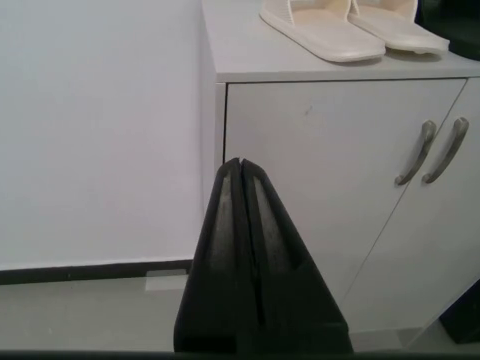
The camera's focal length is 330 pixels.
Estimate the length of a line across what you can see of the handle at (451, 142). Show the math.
Actual size ~ 9.7 cm
Edges: (428, 183), (465, 119)
Apparent size = sqrt((465 - 428)**2 + (183 - 119)**2) = 74 px
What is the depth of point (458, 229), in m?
0.544
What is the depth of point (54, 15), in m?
0.542
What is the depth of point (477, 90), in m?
0.361
